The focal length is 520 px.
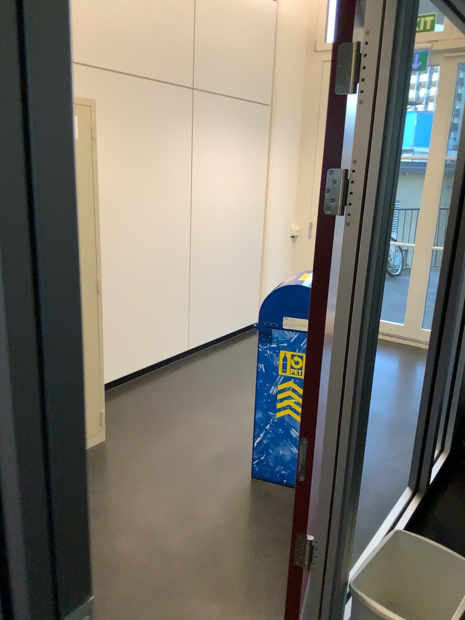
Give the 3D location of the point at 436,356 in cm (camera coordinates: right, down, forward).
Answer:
(94, 24, 237)

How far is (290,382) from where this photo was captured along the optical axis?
2.52 meters

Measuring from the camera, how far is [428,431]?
2418mm

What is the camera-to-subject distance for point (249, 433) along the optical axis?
316 cm

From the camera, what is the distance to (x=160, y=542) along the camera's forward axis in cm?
222

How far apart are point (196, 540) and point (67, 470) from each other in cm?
184

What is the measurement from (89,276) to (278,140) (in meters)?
2.89

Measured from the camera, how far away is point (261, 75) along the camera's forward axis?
14.8ft

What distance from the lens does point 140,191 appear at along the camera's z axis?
3578 millimetres

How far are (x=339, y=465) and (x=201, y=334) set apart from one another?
3.13m

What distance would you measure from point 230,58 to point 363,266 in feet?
11.0

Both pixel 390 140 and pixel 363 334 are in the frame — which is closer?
pixel 390 140

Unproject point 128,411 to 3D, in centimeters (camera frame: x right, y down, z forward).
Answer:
(-68, 71, 338)

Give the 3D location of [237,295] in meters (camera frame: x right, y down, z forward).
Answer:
(0.06, -0.07, 4.92)

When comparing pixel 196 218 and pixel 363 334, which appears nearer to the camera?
pixel 363 334

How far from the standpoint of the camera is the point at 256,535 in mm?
2307

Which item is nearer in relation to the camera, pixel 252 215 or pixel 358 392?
pixel 358 392

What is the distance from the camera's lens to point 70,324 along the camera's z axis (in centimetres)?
57

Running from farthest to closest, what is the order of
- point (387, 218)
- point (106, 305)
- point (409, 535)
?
point (106, 305) > point (409, 535) > point (387, 218)

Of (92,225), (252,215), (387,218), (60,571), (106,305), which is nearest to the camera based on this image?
(60,571)

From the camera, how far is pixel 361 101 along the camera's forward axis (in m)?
1.27

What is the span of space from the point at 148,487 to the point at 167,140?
237cm

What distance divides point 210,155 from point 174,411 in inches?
81.3
